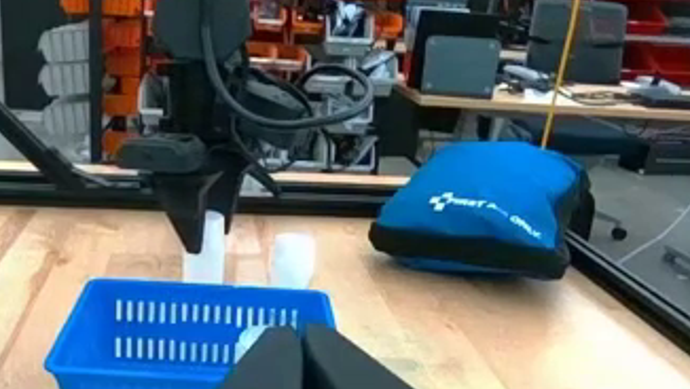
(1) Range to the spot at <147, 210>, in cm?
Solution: The spot at <147, 210> sits about 72.8 centimetres away.
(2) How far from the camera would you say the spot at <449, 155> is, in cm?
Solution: Estimated at 72.5 centimetres.
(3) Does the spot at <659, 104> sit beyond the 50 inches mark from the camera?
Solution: Yes.
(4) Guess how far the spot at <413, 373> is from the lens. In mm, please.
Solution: Roughly 467 millimetres from the viewpoint.
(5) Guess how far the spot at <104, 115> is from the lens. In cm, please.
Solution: It's 273.2 centimetres away.
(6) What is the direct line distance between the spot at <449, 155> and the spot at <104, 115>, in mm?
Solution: 2300 millimetres or so.
